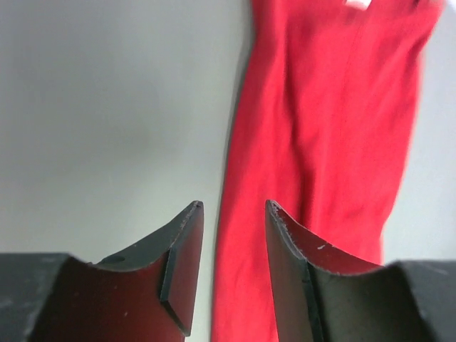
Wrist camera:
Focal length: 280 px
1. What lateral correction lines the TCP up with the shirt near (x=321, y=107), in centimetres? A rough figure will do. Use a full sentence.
Compared with the fingertips, the shirt near (x=321, y=107) sits off to the side by 7 centimetres to the right.
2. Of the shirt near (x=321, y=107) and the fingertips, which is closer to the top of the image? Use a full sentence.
The shirt near (x=321, y=107) is closer to the top edge than the fingertips.
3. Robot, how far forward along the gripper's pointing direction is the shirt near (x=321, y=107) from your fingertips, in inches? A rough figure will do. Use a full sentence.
The approach-axis offset between the TCP and the shirt near (x=321, y=107) is 4 inches.
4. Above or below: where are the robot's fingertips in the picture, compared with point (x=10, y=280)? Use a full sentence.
The robot's fingertips appear above point (x=10, y=280) in the picture.
